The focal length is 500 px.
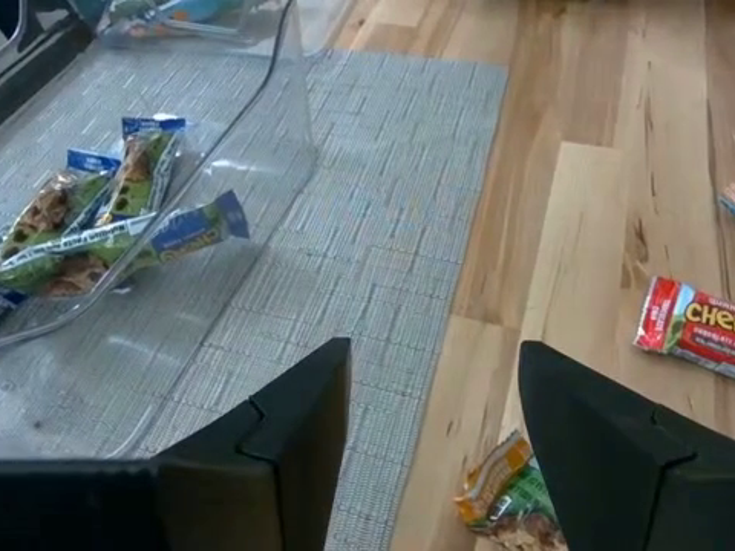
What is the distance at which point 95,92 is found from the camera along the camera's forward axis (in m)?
0.408

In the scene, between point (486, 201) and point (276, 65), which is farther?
point (276, 65)

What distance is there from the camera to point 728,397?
0.212 m

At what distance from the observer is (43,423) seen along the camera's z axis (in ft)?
0.816

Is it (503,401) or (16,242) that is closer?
(503,401)

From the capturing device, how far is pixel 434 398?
0.757ft

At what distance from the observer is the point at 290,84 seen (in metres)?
0.388

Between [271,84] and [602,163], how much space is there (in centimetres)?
25.0

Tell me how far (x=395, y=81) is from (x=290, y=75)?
8.5 cm

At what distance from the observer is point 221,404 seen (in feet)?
0.796

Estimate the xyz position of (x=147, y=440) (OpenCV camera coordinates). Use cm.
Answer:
(-10.3, 7.7, 23.7)

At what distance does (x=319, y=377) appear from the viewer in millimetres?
85

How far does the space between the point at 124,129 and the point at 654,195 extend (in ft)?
1.114

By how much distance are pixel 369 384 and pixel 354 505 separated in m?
0.054

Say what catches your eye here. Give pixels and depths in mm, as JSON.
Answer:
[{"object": "bar", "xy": [512, 493], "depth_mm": 190}]

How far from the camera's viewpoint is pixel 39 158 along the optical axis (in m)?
0.368

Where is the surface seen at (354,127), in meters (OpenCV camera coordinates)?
(-0.008, -0.104, 0.350)

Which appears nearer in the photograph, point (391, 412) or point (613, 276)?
point (391, 412)
